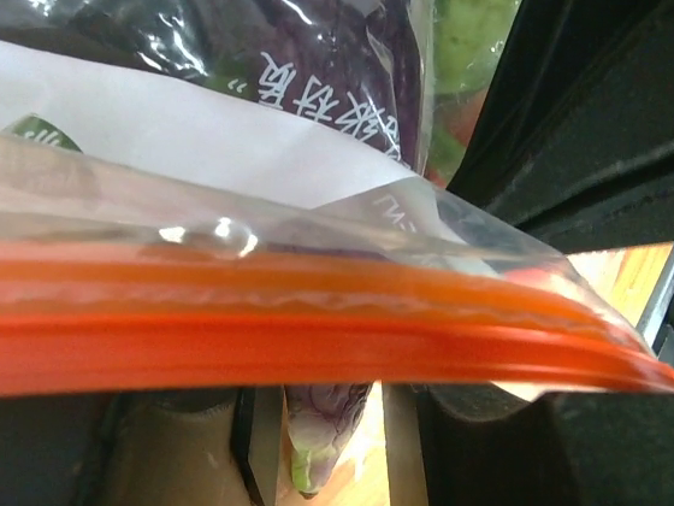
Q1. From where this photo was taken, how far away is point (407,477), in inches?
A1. 2.8 inches

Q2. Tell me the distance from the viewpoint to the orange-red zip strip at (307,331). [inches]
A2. 2.2 inches

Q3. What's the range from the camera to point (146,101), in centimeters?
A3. 6.7 centimeters

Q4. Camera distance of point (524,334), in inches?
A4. 2.6 inches

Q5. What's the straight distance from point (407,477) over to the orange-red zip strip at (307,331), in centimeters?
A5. 3.1 centimeters

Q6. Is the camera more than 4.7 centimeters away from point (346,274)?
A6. Yes

